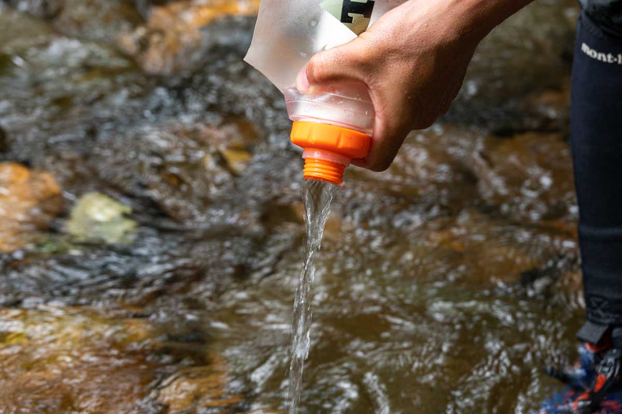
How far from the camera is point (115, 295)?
234 centimetres

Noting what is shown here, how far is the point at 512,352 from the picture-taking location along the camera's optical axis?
207 centimetres

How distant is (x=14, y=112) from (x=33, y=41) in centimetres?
148

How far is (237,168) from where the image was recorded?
3617 mm

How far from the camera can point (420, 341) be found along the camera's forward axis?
2.11 m

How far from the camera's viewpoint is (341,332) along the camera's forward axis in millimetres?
2160

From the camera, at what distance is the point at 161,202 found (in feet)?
10.7

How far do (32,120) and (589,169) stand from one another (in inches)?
139

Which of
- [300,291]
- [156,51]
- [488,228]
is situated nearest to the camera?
[300,291]

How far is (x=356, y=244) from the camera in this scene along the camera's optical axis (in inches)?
111

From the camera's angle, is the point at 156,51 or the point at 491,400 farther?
the point at 156,51

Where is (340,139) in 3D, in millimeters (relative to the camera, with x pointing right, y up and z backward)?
(63, 146, -1259)

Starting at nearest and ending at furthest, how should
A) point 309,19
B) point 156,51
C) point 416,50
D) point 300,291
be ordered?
point 416,50
point 309,19
point 300,291
point 156,51

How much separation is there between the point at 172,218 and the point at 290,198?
653mm

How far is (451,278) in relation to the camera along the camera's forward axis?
8.26 feet

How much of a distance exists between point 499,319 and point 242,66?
3228mm

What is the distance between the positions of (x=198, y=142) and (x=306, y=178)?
2.62 metres

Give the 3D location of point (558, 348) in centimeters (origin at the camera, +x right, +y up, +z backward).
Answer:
(89, -51, -209)

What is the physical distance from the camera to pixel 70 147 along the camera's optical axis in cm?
364

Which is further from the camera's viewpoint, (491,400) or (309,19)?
(491,400)

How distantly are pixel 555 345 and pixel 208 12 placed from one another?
16.0 feet

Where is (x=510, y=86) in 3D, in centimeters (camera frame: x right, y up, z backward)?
(155, 94, -454)

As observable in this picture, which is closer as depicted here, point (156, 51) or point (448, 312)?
point (448, 312)
